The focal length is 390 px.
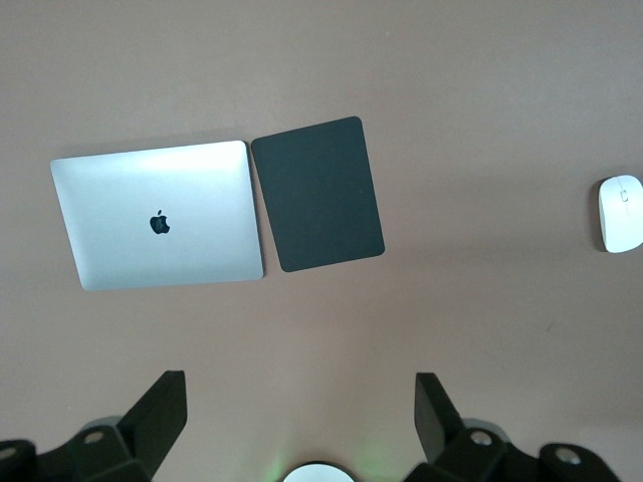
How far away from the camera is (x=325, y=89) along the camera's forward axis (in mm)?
544

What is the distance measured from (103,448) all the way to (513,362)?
662 mm

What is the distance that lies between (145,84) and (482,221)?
20.92 inches

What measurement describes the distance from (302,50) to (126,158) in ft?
0.99

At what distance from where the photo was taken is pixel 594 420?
65.2cm

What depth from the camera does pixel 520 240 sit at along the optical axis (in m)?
0.58

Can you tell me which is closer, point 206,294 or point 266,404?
point 206,294

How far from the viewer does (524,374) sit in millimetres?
638

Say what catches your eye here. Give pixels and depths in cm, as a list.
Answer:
- mouse (620, 214): 54.3 cm

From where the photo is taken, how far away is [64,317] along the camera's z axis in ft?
2.15

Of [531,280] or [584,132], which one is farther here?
[531,280]

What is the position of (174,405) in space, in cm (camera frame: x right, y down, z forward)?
(-5.5, 5.8, 14.0)

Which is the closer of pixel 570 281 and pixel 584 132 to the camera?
pixel 584 132

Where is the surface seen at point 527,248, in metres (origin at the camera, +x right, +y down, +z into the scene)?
(0.307, 0.005, 0.585)

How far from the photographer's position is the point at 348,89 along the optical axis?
1.780 feet

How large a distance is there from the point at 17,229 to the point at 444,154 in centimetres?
67.8

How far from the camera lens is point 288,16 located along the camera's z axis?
524 mm

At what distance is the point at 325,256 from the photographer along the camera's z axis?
0.60 meters
